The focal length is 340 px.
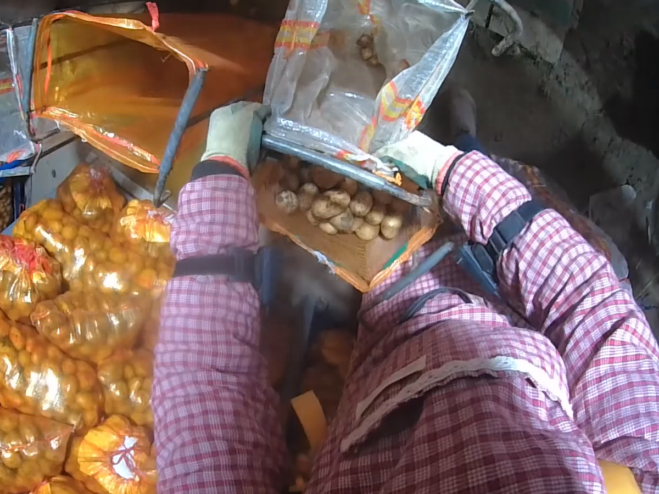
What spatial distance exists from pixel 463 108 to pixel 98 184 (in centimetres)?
122.7

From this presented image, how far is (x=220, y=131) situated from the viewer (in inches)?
14.08

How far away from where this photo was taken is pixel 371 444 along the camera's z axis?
18.9 centimetres

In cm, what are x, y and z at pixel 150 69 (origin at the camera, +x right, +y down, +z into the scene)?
(-43.5, -47.7, 69.6)

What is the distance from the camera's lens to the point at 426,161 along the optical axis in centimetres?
40.3

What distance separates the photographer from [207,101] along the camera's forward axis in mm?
493

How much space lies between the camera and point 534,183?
0.891 m

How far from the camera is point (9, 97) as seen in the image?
0.414m

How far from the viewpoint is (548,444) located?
0.386 feet

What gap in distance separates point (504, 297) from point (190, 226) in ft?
1.198

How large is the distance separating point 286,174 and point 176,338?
36.3 centimetres

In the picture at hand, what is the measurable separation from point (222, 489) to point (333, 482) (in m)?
0.084

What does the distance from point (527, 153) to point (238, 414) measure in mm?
1131

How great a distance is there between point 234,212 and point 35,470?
83.5 cm

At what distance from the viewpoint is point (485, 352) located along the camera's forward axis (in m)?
0.200

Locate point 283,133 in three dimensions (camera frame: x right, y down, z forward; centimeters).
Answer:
(-5.1, -13.6, 38.5)

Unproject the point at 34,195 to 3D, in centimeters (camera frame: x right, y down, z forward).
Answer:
(-150.1, -32.1, 124.0)

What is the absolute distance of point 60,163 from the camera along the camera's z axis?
1.153 meters
